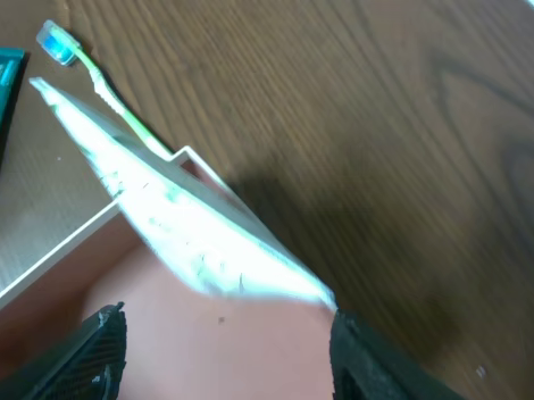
Query: The box located at (223,352) and the toothbrush located at (64,49), which one is more close to the robot fingers? Answer in a sentence.
Result: The box is nearer.
Query: in gripper-cam coordinates, is the red-green toothpaste tube located at (1,64) an up move or a down move? Answer in a sentence.
Result: Camera frame says up.
Query: In order to align with the red-green toothpaste tube located at (1,64), should the arm translate left or right? Tell me briefly.
Result: Left.
